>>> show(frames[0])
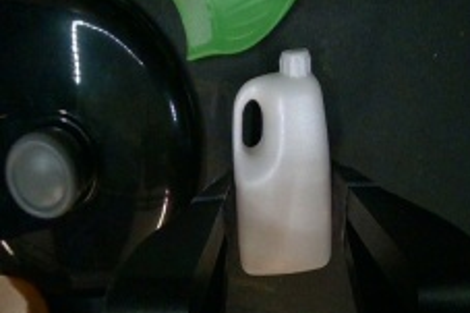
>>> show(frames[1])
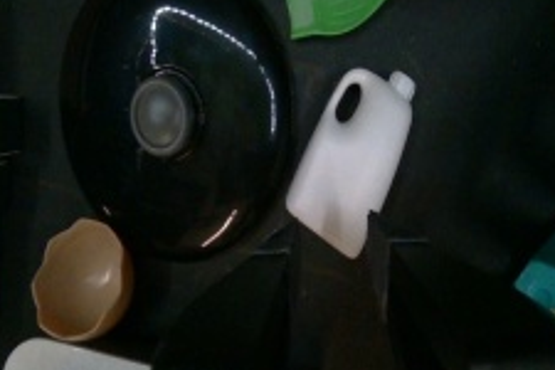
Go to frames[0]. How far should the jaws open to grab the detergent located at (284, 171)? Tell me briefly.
It measures about 3.9 cm.

